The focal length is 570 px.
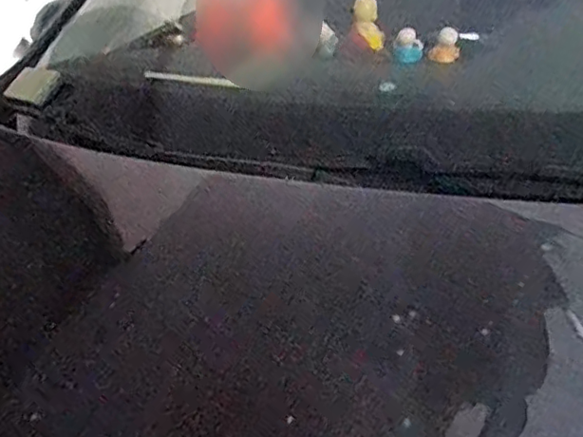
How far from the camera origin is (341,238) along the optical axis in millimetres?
510

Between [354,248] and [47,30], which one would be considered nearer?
[354,248]

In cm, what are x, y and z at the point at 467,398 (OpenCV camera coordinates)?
(11.2, 11.4, 36.1)

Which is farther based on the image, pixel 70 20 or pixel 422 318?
pixel 70 20

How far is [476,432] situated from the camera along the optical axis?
34.2 centimetres

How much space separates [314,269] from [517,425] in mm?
204

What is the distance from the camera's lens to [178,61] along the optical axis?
106.0 centimetres

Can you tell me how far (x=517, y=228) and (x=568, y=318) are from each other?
107 millimetres

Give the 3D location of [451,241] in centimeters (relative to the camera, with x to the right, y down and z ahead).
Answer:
(13.5, 2.0, 47.7)

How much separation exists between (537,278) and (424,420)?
0.492 ft

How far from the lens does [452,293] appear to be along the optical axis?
429mm

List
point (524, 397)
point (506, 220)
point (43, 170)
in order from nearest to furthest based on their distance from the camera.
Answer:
point (524, 397) < point (506, 220) < point (43, 170)

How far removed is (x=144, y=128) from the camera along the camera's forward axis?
884mm

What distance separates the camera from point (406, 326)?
41.3 centimetres

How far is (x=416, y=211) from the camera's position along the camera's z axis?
520mm

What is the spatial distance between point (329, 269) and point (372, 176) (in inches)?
7.97

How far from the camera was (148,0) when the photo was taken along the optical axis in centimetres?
141.4

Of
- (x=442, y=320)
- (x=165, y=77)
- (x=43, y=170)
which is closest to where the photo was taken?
(x=442, y=320)

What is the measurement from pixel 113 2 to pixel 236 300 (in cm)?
104.3

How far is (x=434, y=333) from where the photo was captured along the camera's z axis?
1.322 feet

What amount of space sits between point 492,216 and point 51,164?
550 mm

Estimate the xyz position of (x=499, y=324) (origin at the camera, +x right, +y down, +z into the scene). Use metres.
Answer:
(0.146, 0.074, 0.398)

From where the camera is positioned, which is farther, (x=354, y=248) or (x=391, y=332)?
(x=354, y=248)
